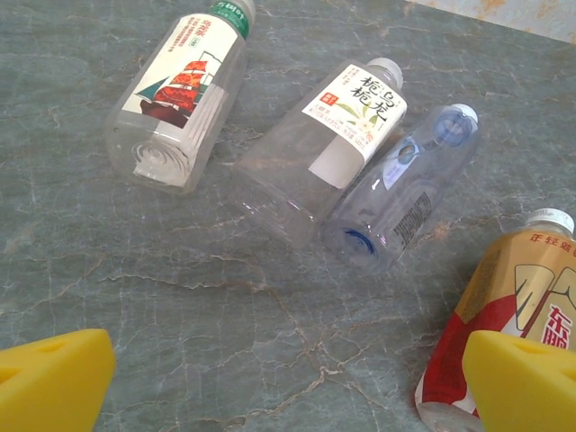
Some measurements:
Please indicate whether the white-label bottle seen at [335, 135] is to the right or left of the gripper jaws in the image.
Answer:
right
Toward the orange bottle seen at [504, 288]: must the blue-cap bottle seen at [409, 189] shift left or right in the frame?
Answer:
right
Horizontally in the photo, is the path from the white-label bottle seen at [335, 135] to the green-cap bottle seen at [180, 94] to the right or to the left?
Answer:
left
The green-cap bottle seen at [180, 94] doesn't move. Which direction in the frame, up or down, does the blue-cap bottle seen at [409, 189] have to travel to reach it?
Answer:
up
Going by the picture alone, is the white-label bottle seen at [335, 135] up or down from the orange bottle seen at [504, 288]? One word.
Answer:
up
